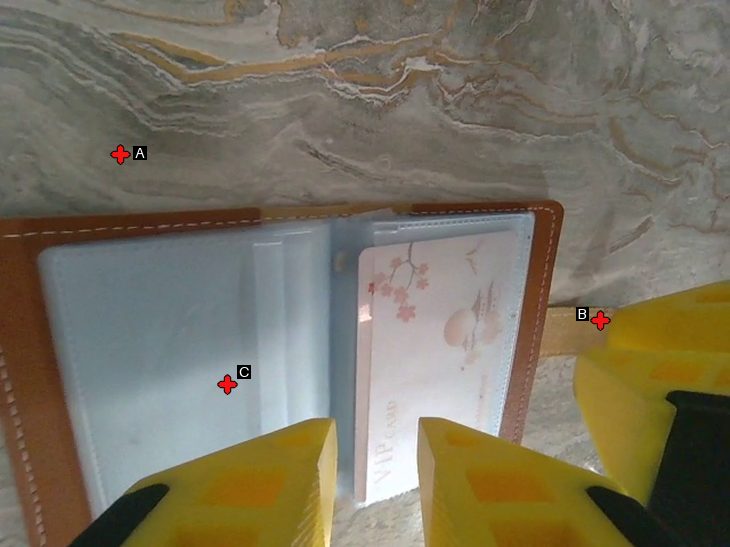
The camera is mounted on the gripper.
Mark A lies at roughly 0.10 metres from the camera.
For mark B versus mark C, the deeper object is mark B.
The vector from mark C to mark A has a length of 0.06 metres.
